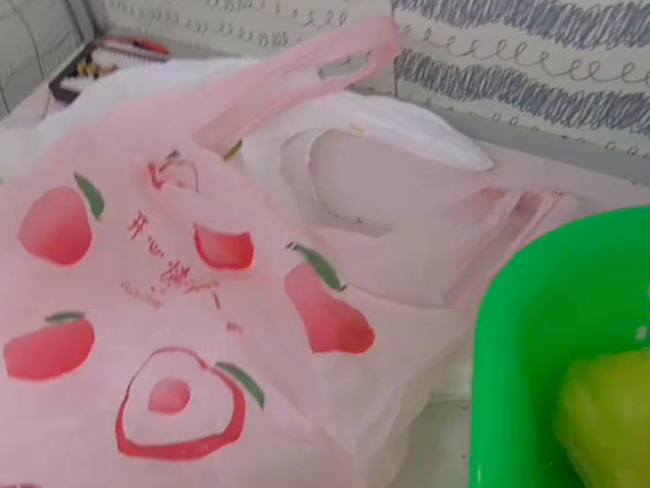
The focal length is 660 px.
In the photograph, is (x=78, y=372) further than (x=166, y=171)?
No

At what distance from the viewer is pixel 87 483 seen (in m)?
0.283

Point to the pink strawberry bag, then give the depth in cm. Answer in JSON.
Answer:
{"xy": [145, 348], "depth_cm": 32.5}

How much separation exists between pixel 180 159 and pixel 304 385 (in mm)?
195

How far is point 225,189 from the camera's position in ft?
1.336

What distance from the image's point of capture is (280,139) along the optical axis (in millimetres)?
500

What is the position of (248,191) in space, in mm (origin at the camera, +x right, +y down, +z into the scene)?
(-47, -28, 399)

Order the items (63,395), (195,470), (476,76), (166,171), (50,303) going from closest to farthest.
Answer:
(195,470), (63,395), (50,303), (166,171), (476,76)

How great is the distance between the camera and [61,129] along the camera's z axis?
516mm

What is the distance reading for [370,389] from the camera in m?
0.314

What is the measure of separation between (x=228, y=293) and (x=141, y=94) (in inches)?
8.58

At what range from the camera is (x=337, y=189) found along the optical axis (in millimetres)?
512

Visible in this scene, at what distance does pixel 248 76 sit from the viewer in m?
0.474

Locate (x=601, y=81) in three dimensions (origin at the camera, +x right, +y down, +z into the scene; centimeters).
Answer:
(16.0, -8.8, 49.7)

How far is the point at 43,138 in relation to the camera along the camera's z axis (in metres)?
0.521

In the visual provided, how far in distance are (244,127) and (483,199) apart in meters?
0.165

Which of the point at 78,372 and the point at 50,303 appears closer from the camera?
the point at 78,372

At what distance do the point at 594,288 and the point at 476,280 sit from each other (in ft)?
0.197
